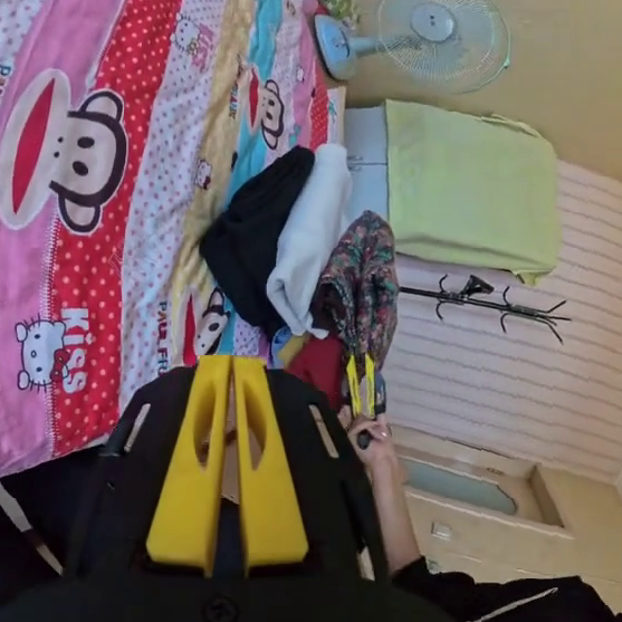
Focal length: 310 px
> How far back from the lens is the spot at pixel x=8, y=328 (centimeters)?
20.8 centimeters
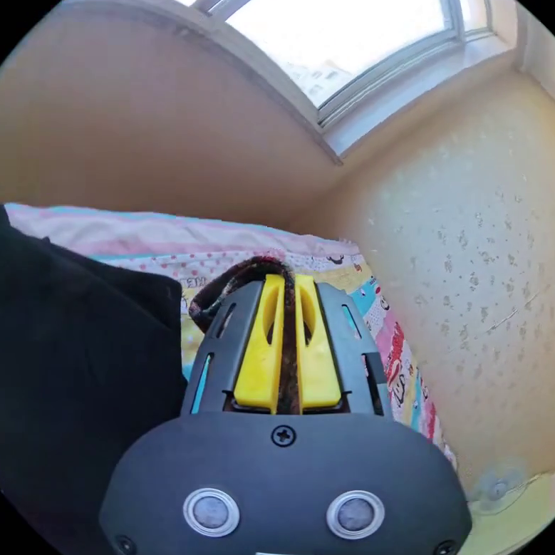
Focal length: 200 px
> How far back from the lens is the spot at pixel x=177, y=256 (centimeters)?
34.1 centimeters
